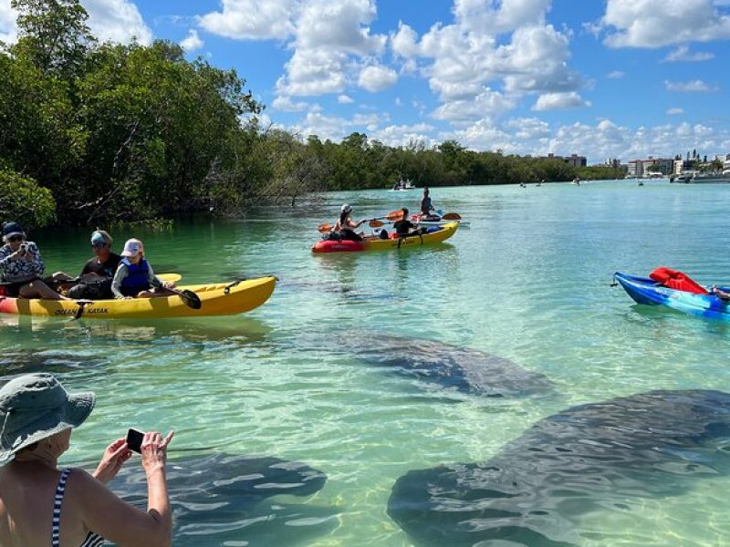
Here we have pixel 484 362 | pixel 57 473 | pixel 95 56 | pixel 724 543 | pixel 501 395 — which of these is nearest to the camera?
pixel 57 473

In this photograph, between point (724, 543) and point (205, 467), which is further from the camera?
point (205, 467)

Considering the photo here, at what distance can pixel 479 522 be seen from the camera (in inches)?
154

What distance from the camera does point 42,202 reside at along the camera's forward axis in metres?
15.9

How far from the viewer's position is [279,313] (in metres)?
10.3

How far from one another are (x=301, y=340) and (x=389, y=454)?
3702 mm

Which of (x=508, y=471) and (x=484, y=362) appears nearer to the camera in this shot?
(x=508, y=471)

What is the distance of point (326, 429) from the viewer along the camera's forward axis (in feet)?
17.6

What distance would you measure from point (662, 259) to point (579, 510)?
14.5 metres

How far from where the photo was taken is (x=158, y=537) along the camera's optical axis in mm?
2178

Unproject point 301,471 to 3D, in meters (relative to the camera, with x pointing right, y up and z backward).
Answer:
(-0.48, -1.50, -4.61)

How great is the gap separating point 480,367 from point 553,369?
0.85 meters

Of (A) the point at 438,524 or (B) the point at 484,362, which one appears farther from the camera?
(B) the point at 484,362

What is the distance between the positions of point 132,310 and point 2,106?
12.8 meters

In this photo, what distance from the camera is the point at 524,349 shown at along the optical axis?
800cm

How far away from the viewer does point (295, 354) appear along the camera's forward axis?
774 centimetres

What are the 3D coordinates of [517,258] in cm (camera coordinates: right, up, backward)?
(421, 41, -1681)

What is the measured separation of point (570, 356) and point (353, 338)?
2843 mm

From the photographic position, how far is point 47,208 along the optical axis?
1606 centimetres

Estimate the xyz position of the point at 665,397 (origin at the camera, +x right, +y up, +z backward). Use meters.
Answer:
(3.01, -1.24, -6.11)

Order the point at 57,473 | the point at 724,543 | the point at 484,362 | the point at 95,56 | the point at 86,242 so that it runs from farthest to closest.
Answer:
1. the point at 95,56
2. the point at 86,242
3. the point at 484,362
4. the point at 724,543
5. the point at 57,473

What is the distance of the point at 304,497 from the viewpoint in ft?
13.9

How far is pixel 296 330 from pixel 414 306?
258 cm
